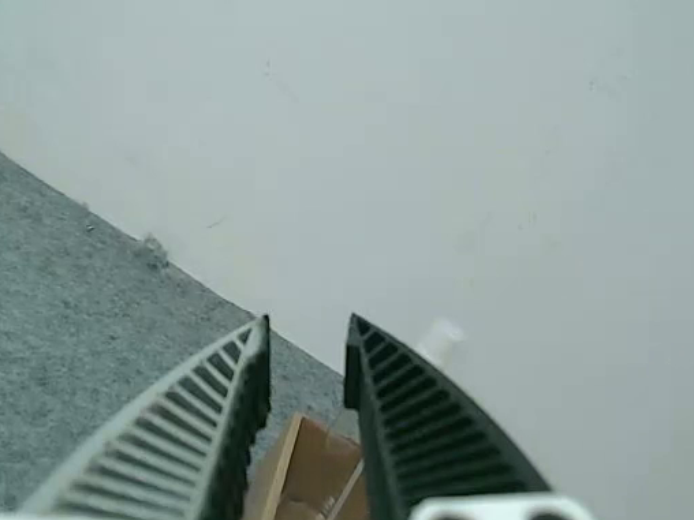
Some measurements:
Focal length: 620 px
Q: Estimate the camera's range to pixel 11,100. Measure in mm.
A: approximately 452 millimeters
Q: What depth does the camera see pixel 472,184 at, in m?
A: approximately 0.432 meters
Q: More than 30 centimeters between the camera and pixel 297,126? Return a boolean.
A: true
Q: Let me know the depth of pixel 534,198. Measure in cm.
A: approximately 42.5 centimeters
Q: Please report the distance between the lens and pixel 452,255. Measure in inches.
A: approximately 17.9 inches
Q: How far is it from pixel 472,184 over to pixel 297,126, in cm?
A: approximately 13.0 centimeters
